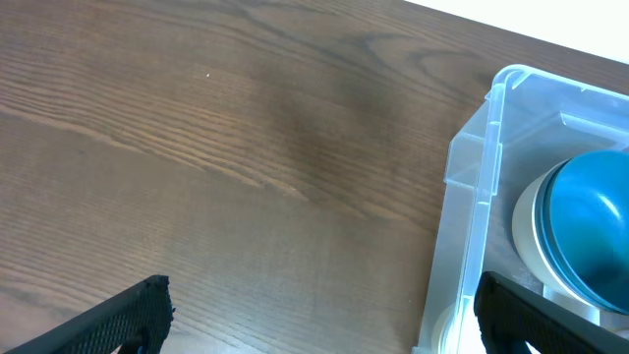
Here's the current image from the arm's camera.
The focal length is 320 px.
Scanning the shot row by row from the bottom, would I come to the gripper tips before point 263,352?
no

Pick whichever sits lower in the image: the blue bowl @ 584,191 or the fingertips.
the fingertips

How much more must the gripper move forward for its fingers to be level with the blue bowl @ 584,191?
26.3 centimeters

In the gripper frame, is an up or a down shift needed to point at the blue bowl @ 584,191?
down

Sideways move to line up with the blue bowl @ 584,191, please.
32.1 centimeters to the right

